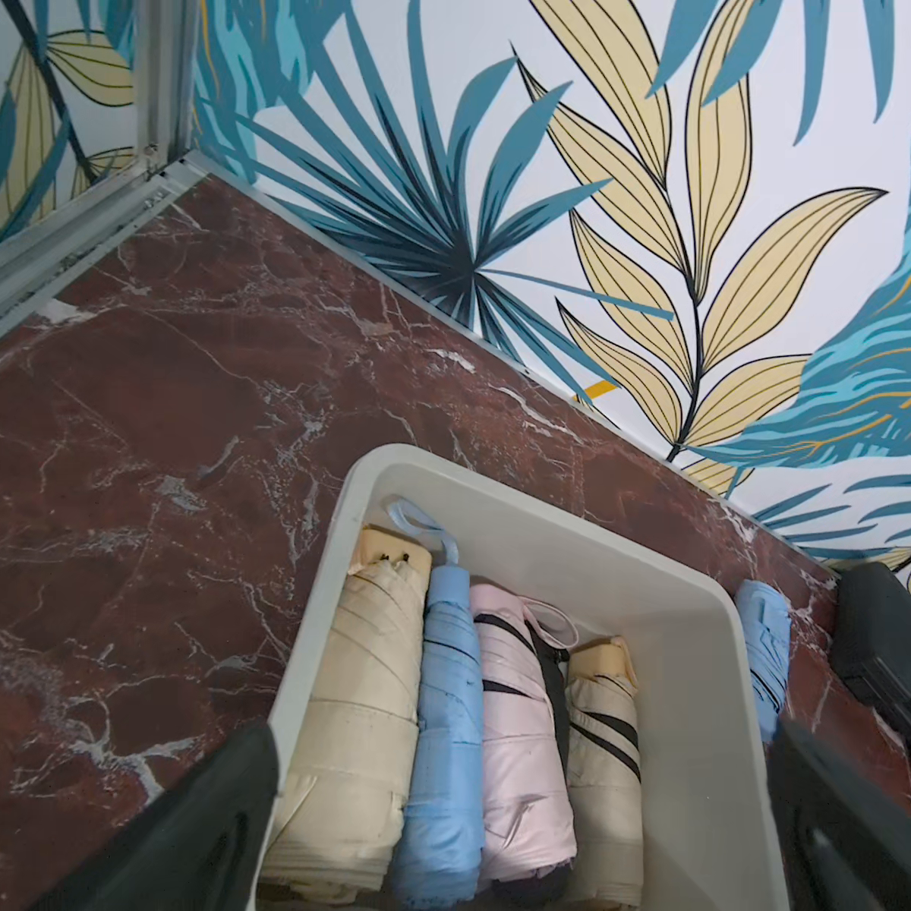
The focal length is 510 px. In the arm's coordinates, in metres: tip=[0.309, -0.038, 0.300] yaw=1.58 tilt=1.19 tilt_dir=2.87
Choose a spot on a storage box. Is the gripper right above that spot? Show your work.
Storage box: pixel (626, 593)
Where the gripper would land: (229, 817)
Gap right in the image ≈ 0.213 m
Gap up in the image ≈ 0.130 m
Image right, in the arm's axes = (cos(yaw), sin(yaw)) = (cos(1.58), sin(1.58)) = (-0.009, 1.000)
Image up, in the arm's axes = (-sin(yaw), cos(yaw)) = (-1.000, -0.009)
Move = gap right * image right + gap up * image up = 0.213 * (-0.009, 1.000) + 0.130 * (-1.000, -0.009) = (-0.132, 0.212) m
New position = tip + move = (0.309, -0.038) + (-0.132, 0.212) = (0.177, 0.174) m
Distance to move = sqrt((-0.132)^2 + 0.212^2) = 0.250 m
Lined up (within 0.02 m)? 0.250 >= 0.02, so no
